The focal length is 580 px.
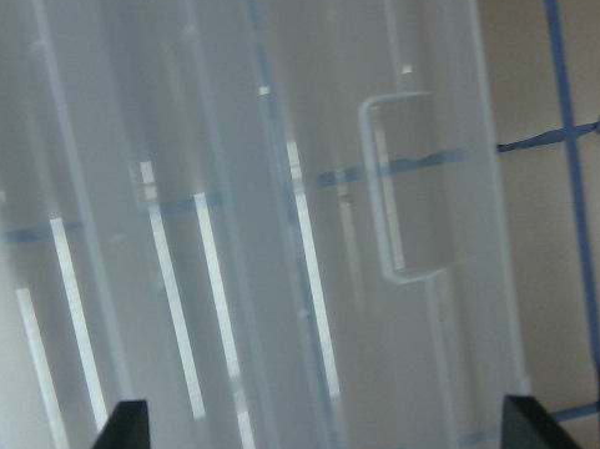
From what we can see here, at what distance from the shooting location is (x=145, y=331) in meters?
0.44

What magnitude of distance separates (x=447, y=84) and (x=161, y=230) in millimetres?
245

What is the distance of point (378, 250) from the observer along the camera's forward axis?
1.495 feet

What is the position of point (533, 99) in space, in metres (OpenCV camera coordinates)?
(0.183, -0.099, 0.454)

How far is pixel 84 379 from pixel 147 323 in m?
0.06

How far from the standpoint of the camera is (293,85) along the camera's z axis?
1.400 feet

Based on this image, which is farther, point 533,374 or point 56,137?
point 533,374

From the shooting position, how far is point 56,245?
16.52 inches

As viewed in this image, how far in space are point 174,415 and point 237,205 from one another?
172 millimetres

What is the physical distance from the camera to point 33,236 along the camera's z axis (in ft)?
1.36

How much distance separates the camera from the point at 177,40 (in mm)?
410

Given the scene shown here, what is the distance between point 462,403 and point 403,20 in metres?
0.31

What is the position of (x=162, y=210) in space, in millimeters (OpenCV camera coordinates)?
(-102, -11, 427)

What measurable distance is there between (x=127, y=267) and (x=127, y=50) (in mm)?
159

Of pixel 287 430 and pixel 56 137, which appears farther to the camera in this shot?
pixel 287 430

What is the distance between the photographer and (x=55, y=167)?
411 mm

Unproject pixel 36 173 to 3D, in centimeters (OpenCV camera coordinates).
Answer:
(-19.0, -3.6, 41.0)

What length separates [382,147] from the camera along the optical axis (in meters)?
0.44

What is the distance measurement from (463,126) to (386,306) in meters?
0.15

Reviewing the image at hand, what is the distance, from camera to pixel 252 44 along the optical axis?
0.42 metres

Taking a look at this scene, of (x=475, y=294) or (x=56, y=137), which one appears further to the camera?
(x=475, y=294)
